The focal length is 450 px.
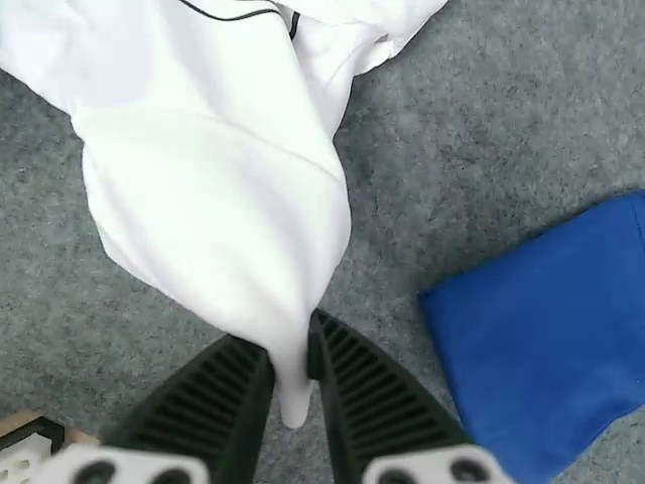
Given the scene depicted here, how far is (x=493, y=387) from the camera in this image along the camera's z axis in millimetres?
272

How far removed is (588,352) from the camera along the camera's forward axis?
0.937ft

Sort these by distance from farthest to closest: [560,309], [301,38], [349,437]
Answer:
[560,309] → [301,38] → [349,437]

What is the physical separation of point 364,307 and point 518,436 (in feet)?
0.406

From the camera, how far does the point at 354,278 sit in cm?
26.4

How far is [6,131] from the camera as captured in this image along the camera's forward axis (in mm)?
211

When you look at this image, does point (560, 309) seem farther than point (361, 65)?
Yes

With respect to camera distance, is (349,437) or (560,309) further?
(560,309)

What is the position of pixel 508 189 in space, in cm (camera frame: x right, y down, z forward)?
(10.8, -3.3, 28.0)

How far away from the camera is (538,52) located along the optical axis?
0.893ft

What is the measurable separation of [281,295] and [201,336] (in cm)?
13.9

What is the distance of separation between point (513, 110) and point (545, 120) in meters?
0.024

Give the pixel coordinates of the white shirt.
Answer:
[223,193]

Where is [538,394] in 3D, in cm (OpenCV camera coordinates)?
(12.6, 9.3, 27.8)

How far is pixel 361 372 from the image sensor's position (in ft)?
0.338

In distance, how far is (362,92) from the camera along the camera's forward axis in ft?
0.823

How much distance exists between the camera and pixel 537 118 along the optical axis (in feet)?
0.913

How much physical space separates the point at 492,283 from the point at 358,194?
0.095 metres
